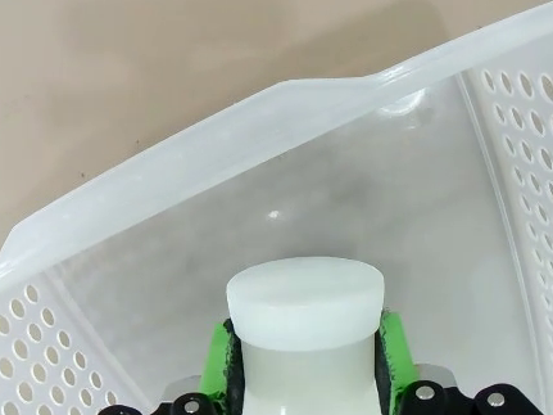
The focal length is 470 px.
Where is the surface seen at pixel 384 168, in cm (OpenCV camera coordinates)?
(3.9, -1.4, 16.4)

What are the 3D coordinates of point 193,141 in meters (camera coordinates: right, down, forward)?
(-0.016, -0.013, 0.088)

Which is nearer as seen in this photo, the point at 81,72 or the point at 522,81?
the point at 522,81

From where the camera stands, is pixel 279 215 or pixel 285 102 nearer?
pixel 285 102

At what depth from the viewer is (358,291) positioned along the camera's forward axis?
0.444ft

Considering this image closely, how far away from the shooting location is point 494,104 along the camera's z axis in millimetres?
144

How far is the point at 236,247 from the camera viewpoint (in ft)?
0.579

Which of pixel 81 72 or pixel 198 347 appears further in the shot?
pixel 198 347

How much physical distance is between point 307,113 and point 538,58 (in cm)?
7.0

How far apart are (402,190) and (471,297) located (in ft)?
0.193

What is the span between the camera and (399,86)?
8.3cm

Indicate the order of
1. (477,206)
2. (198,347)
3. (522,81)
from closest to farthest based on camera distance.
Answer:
1. (522,81)
2. (477,206)
3. (198,347)

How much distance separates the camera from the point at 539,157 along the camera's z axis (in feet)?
0.424

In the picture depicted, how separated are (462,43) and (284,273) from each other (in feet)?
0.299

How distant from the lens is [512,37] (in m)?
0.080

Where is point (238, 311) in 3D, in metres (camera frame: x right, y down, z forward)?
(-0.012, 0.032, 0.139)

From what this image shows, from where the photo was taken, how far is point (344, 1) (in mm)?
143

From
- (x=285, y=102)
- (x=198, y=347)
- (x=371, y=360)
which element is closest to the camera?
(x=285, y=102)

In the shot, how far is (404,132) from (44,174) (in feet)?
0.448

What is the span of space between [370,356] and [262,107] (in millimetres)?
90

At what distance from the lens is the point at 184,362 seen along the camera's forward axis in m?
0.197

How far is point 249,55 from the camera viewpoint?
15.0 cm
